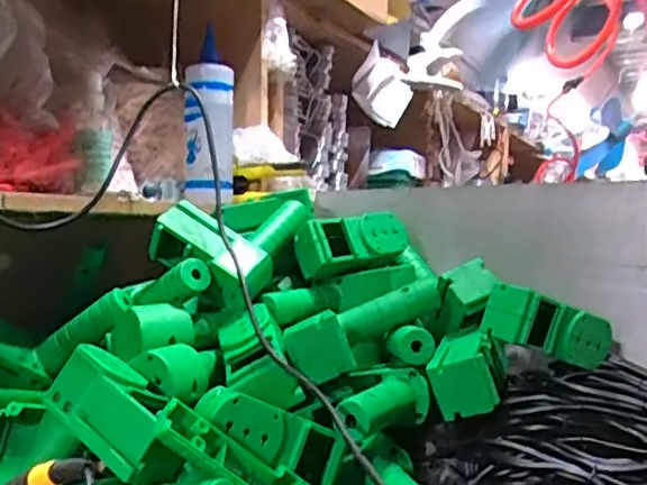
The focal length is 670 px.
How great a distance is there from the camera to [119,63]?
2.772ft

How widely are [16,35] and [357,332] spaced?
427 mm

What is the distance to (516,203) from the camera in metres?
0.742

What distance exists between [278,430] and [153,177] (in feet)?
1.515

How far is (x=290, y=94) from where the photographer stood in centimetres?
106.2

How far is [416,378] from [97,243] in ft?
1.231

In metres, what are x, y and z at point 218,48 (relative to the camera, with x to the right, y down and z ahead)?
(-0.133, -0.246, 0.852)

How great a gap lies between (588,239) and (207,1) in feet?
1.716

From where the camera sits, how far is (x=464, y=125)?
77.83 inches

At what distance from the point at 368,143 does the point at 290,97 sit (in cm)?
36.7

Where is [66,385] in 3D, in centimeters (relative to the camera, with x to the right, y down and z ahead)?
(-18.7, 10.4, 48.9)

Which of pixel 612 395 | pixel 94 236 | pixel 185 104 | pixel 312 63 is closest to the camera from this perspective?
pixel 612 395

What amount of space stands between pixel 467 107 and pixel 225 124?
1.172 metres

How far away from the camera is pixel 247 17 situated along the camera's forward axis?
2.818 feet

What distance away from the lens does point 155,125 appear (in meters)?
0.870

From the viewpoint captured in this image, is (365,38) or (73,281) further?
(365,38)

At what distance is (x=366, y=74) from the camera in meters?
1.130

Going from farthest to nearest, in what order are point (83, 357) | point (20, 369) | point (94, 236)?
point (94, 236)
point (20, 369)
point (83, 357)

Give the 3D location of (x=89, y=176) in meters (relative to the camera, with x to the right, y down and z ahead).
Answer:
(-0.263, -0.074, 0.754)

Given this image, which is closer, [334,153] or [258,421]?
[258,421]

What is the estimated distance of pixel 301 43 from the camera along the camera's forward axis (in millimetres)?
1057

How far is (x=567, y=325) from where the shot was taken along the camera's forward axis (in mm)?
620
